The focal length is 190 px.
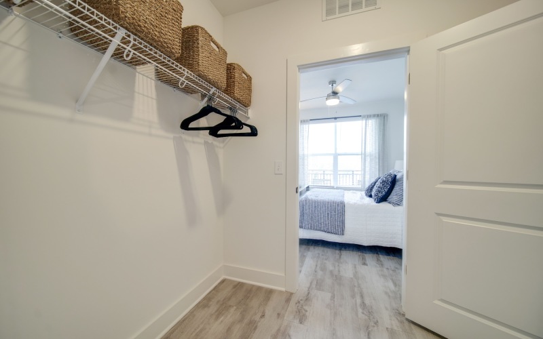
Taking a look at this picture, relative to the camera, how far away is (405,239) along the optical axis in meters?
1.44

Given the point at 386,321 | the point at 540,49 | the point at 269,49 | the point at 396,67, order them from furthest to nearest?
1. the point at 396,67
2. the point at 269,49
3. the point at 386,321
4. the point at 540,49

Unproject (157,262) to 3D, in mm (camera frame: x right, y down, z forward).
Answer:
(-732, 601, 1243)

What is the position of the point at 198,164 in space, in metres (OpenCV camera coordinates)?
(-0.61, -0.04, 1.61)

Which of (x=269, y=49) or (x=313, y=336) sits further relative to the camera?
(x=269, y=49)

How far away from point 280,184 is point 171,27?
1281 millimetres

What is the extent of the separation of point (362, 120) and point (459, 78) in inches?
143

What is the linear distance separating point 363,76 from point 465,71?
2.15 metres

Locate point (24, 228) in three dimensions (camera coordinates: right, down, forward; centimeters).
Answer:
(-91, 22, 71)

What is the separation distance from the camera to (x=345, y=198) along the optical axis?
2.95m

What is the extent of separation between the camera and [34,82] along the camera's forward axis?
0.73m

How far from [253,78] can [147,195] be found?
134cm

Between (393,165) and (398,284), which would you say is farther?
(393,165)

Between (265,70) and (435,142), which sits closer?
(435,142)

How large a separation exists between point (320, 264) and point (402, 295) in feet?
2.89

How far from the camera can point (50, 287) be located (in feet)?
2.55

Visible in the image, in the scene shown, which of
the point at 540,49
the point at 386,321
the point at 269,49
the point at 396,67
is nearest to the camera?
the point at 540,49

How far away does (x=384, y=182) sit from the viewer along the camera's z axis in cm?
281

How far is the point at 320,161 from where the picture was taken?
518 cm

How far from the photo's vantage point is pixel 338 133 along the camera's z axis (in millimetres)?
4926

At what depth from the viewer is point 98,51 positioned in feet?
2.97

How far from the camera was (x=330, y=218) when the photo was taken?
272cm

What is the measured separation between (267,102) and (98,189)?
1.36 m
